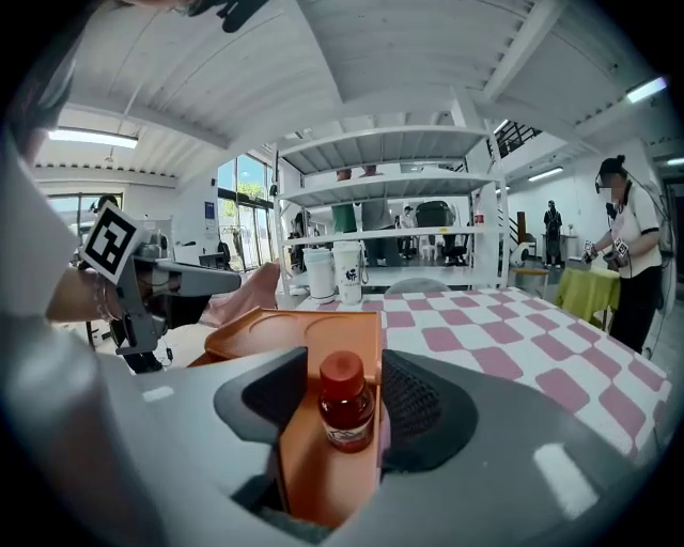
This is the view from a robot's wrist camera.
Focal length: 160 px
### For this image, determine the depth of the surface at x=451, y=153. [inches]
50.1 in.

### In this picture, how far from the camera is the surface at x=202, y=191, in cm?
The camera is 320.3 cm from the surface at x=202, y=191.

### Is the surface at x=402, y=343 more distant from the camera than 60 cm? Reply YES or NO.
NO

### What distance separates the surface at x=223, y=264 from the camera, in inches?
About 154.0 in.

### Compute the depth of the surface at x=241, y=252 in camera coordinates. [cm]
The camera is 481.2 cm from the surface at x=241, y=252.

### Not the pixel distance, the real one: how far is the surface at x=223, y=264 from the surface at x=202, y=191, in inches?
Best guess: 82.3 in.

